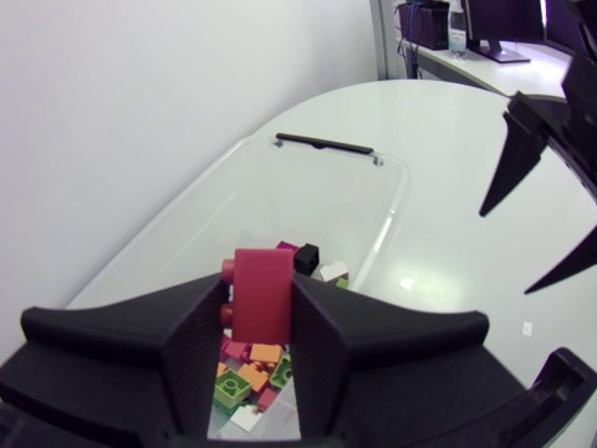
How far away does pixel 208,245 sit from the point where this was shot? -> about 285 millimetres
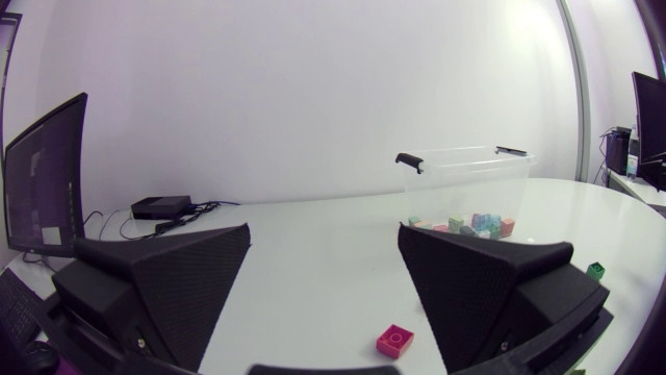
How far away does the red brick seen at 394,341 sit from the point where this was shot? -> about 212 millimetres
